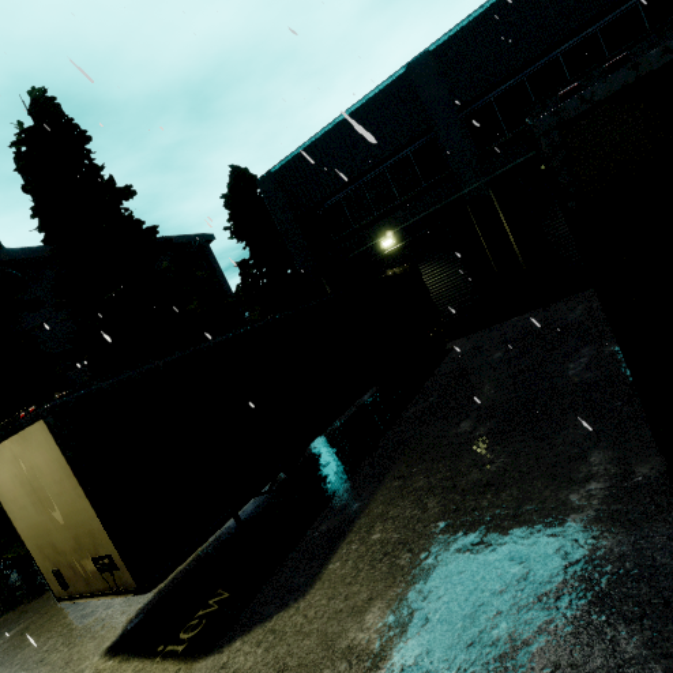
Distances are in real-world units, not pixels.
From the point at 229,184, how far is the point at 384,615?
22.2 metres

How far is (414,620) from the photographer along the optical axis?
418 centimetres

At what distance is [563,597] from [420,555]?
185 centimetres

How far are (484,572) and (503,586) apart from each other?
310mm

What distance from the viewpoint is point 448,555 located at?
4874 mm

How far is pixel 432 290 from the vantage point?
719 inches

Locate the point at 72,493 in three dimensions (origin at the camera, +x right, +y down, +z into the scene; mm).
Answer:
(-3075, 1857, 5269)

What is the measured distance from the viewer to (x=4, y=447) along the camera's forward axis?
5724 mm

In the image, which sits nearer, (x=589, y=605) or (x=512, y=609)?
(x=589, y=605)

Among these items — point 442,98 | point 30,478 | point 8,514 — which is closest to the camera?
point 30,478

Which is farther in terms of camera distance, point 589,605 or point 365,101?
point 365,101

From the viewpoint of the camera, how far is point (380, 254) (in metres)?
18.6

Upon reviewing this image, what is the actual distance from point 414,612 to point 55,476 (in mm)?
4402

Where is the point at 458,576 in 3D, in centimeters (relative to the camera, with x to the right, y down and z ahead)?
(130, 253, 446)

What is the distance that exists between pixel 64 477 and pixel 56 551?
1.43 m

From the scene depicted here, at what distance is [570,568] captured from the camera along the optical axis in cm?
384

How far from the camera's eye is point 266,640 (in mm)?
5010

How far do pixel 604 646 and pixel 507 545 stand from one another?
1.53 m

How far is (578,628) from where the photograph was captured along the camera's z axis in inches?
128

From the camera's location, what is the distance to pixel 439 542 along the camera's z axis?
5181mm

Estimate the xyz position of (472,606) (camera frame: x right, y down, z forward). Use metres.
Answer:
(1.30, 2.56, 3.98)

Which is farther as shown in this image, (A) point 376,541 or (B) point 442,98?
(B) point 442,98

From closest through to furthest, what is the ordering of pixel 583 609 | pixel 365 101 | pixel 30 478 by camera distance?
pixel 583 609 → pixel 30 478 → pixel 365 101
